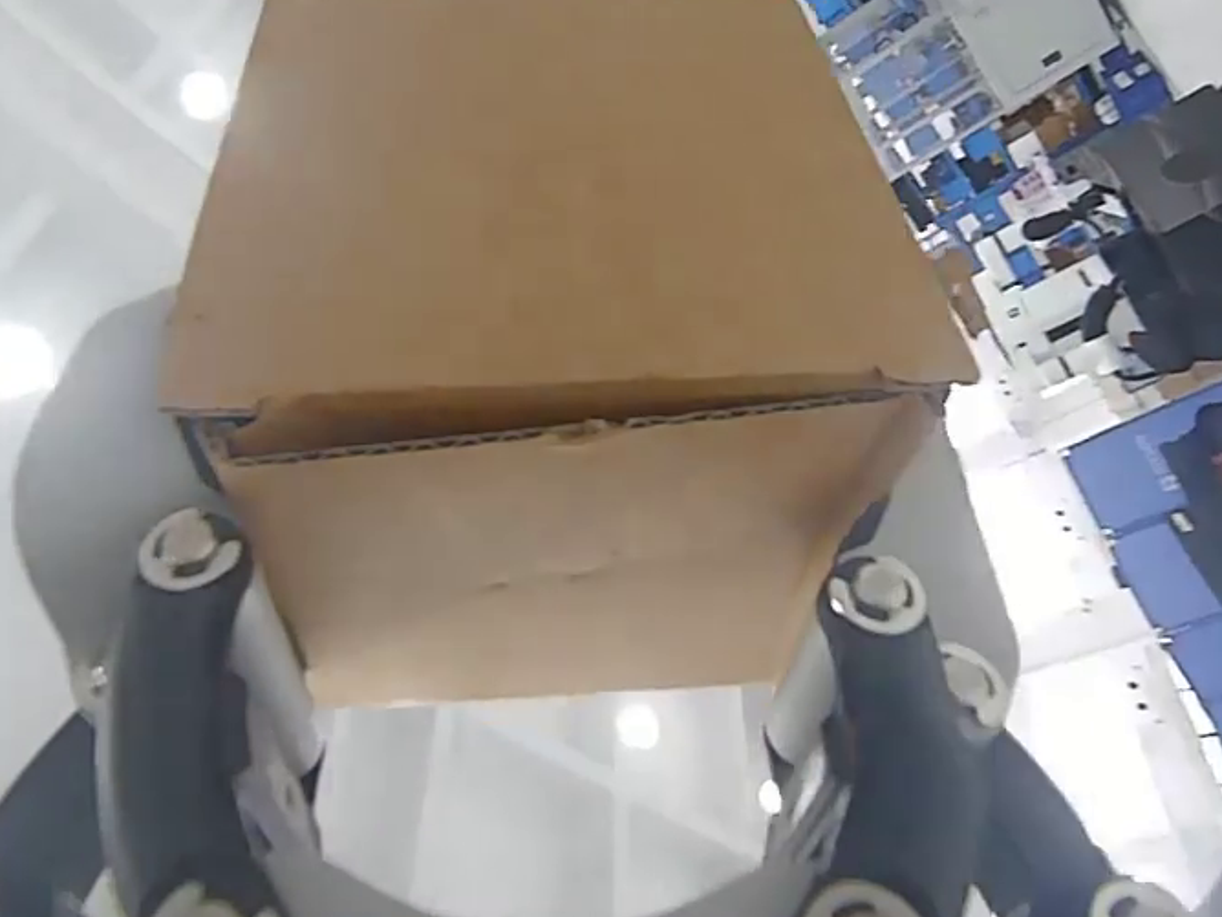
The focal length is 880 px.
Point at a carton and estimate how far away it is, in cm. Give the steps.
Pixel: (547, 321)
Opposite edges: (161, 357), (953, 323)
Size in the image = sqrt((953 - 161)^2 + (357 - 323)^2) = 793 px
Physical size: about 8.2 cm
Depth = focal length * physical size / size in the image = 880 * 8.2 / 793 = 9.1 cm
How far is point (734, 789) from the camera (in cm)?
722.1
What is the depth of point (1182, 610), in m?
4.550
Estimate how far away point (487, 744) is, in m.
6.160
